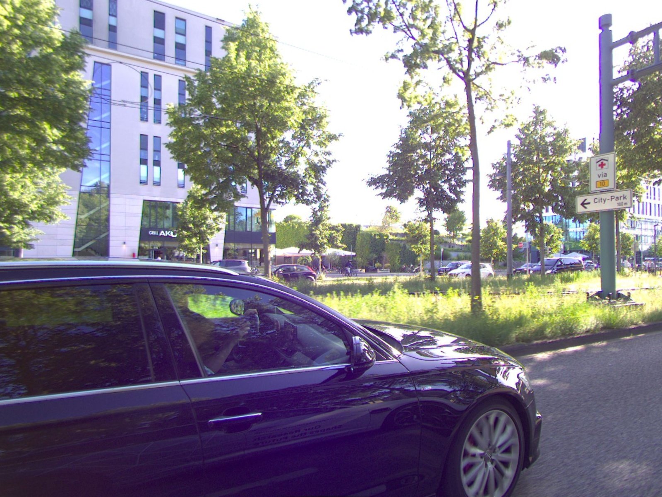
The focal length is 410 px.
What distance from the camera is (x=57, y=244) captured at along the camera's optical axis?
34399 mm

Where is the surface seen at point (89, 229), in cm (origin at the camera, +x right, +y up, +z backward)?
(-2287, 170, -3851)

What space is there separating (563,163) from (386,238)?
3393 cm

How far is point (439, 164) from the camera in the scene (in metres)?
22.2

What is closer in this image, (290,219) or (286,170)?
(286,170)

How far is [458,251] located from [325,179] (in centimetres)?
4724

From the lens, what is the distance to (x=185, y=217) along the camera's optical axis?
1020 inches

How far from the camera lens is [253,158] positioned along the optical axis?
17314mm

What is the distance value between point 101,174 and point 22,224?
15050 mm

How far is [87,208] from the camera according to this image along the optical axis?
35.8 m

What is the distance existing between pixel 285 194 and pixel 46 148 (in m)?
9.22

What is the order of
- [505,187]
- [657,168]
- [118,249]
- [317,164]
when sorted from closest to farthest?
[657,168], [317,164], [505,187], [118,249]

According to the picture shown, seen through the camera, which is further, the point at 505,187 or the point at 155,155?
the point at 155,155

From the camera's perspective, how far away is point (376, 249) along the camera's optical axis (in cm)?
5949

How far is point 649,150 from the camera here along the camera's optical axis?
38.0ft

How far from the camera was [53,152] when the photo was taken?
13509mm

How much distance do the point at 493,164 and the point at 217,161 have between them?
19692 mm

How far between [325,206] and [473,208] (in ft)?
80.3

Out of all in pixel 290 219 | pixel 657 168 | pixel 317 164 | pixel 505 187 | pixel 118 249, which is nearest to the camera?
pixel 657 168

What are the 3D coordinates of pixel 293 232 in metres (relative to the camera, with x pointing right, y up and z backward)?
(-5.42, 2.17, -58.74)

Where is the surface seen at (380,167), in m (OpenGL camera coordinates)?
(2.45, 3.88, -20.28)

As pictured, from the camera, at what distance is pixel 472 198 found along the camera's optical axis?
25.9 feet
